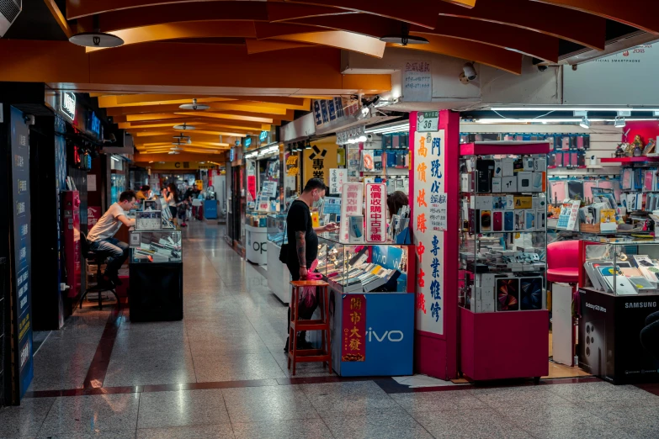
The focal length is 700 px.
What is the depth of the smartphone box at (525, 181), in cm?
574.6
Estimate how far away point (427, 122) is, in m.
6.051
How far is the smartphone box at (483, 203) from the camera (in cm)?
567.6
